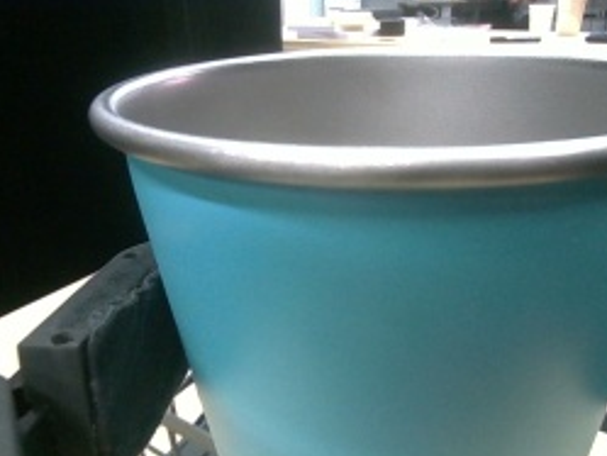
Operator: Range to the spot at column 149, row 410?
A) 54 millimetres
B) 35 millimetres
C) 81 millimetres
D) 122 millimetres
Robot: C) 81 millimetres
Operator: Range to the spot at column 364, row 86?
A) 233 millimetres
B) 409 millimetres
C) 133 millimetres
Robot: C) 133 millimetres
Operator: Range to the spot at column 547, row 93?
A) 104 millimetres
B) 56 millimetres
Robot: A) 104 millimetres
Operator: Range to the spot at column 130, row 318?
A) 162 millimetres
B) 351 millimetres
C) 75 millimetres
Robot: C) 75 millimetres
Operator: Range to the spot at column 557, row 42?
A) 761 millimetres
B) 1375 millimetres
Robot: B) 1375 millimetres
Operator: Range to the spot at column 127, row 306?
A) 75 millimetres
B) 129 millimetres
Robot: A) 75 millimetres
